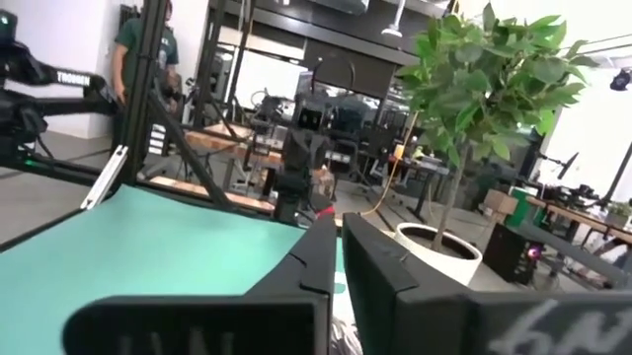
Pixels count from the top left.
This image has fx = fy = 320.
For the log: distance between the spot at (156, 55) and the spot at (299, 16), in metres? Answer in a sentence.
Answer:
The direct distance between the spot at (156, 55) and the spot at (299, 16) works out to 3.714m.
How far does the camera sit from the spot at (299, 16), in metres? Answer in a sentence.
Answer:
The image puts the spot at (299, 16) at a depth of 3.937m.
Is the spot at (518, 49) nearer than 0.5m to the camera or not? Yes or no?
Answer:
Yes
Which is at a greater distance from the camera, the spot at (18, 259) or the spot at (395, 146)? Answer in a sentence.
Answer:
Between the spot at (18, 259) and the spot at (395, 146), the object deeper in the scene is the spot at (395, 146).
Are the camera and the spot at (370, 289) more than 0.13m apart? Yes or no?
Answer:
No
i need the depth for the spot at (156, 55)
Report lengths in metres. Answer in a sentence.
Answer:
Relative to the camera, the spot at (156, 55) sits at a depth of 0.649m.
